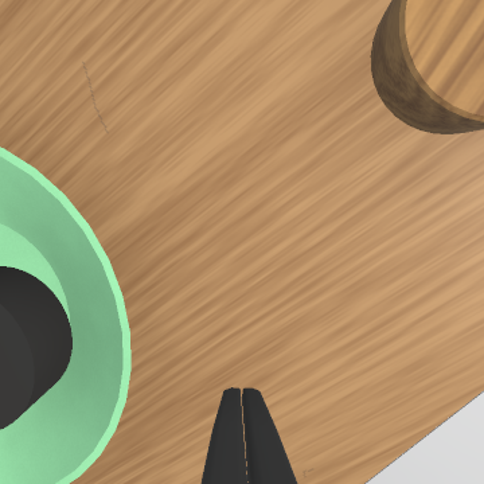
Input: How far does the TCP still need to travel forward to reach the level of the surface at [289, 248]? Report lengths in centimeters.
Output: 5 centimeters
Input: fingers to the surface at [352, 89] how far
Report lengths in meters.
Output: 0.10 meters
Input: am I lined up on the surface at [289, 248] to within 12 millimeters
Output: nope
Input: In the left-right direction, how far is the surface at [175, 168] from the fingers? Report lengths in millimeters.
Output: left by 21 millimeters
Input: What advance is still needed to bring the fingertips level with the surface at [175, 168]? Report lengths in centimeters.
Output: 7 centimeters
